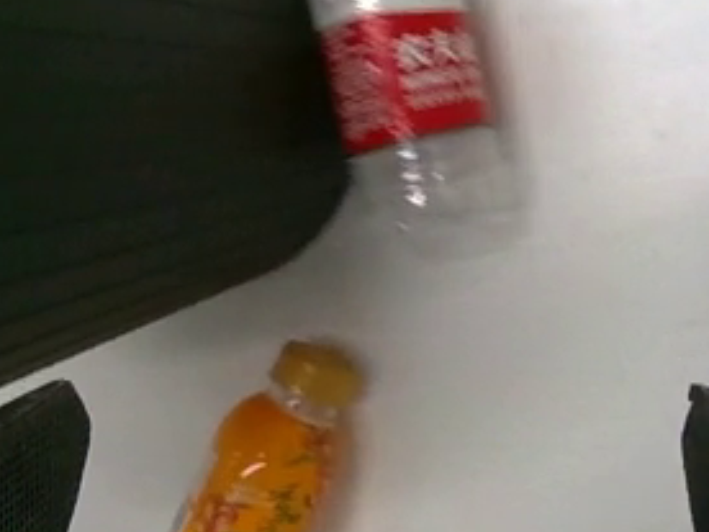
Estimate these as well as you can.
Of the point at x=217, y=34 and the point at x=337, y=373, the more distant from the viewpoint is the point at x=337, y=373.
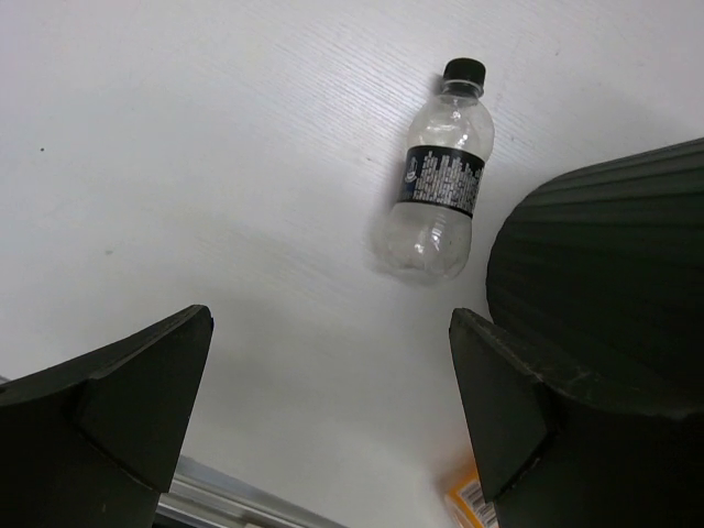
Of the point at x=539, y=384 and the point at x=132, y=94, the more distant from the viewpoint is the point at x=132, y=94.
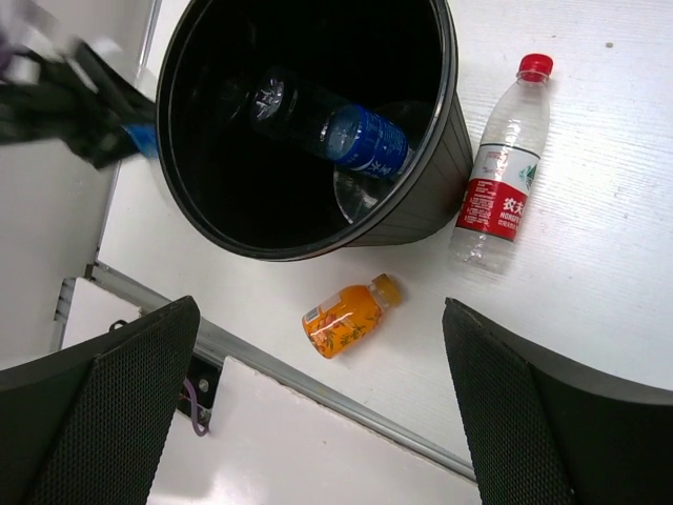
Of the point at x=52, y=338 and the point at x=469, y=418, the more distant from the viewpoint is the point at x=52, y=338.
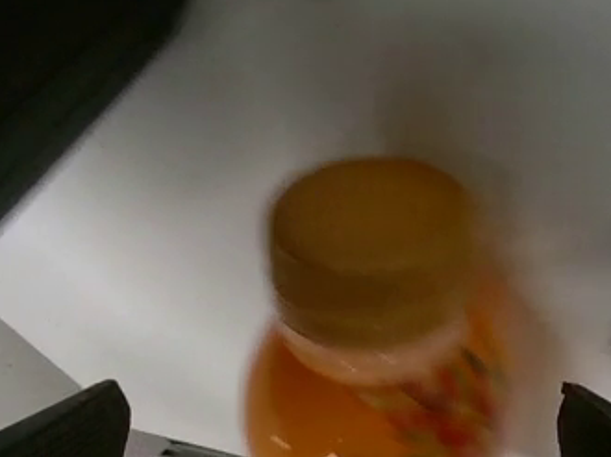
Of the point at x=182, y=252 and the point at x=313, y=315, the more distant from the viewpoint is the point at x=182, y=252.
